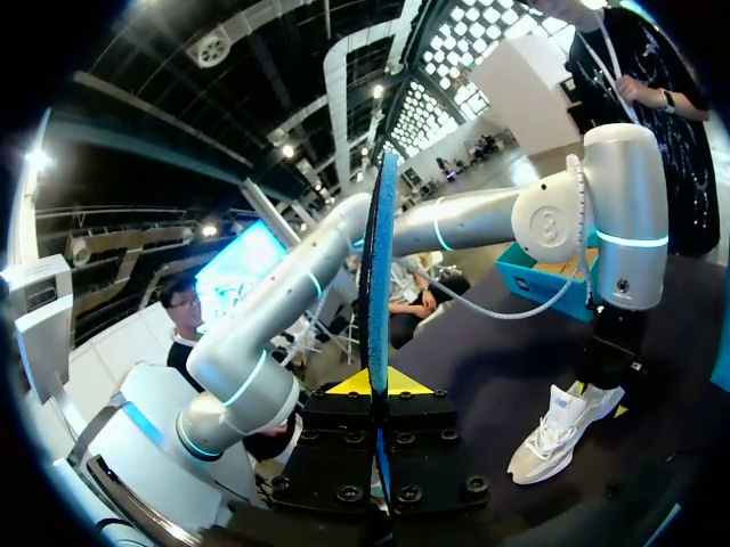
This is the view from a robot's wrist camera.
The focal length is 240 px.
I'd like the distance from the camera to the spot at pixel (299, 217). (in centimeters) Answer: Somewhere near 718.3 cm.
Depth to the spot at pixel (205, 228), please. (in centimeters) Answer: Maybe 528.8 cm.
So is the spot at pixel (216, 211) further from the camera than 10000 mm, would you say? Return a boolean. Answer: False
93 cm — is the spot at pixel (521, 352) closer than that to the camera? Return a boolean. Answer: True
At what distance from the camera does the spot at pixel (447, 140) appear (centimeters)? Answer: It's 639.8 cm away.
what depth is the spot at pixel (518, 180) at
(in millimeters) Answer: It's roughly 3821 mm from the lens.
